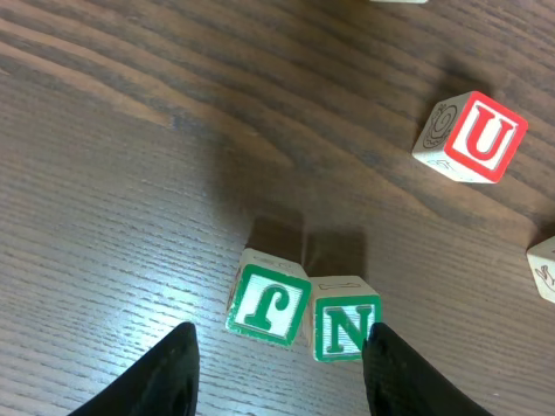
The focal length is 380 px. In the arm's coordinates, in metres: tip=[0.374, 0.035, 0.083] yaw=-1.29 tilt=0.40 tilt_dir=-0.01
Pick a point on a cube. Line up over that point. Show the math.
Cube: pixel (269, 296)
Where the gripper would land: (257, 282)
Error right in the picture ≈ 0.004 m
Error up in the picture ≈ -0.006 m
Picture right, in the arm's axes = (cos(yaw), sin(yaw)) = (cos(-1.29), sin(-1.29)) = (0.277, -0.961)
Picture up, in the arm's axes = (-sin(yaw), cos(yaw)) = (0.961, 0.277)
Move = error right × picture right + error up × picture up = 0.004 × (0.277, -0.961) + (-0.006) × (0.961, 0.277) = (-0.005, -0.006) m
Target = tip + move = (0.374, 0.035) + (-0.005, -0.006) = (0.369, 0.029) m
Length of the move = √((-0.005)² + (-0.006)²) = 0.008 m
Lined up already (within 0.02 m)? 0.008 < 0.02, so yes
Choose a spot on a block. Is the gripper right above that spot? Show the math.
Block: pixel (474, 132)
Where the gripper would land: (257, 282)
Error right in the picture ≈ 0.091 m
Error up in the picture ≈ 0.063 m
Picture right, in the arm's axes = (cos(yaw), sin(yaw)) = (cos(-1.29), sin(-1.29)) = (0.277, -0.961)
Picture up, in the arm's axes = (-sin(yaw), cos(yaw)) = (0.961, 0.277)
Move = error right × picture right + error up × picture up = 0.091 × (0.277, -0.961) + 0.063 × (0.961, 0.277) = (0.086, -0.070) m
Target = tip + move = (0.374, 0.035) + (0.086, -0.070) = (0.460, -0.035) m
Length of the move = √(0.086² + (-0.070)²) = 0.111 m
Lined up (within 0.02 m)? 0.111 ≥ 0.02, so no
